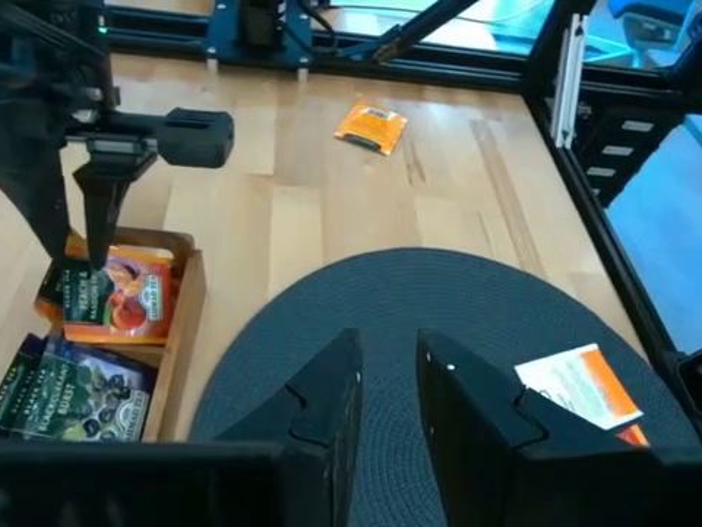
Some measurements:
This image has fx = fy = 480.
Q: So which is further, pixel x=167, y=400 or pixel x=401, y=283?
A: pixel x=401, y=283
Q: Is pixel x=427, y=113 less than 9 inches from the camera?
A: no
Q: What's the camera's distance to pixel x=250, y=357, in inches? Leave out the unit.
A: 14.0
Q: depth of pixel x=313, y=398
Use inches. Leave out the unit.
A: 2.8
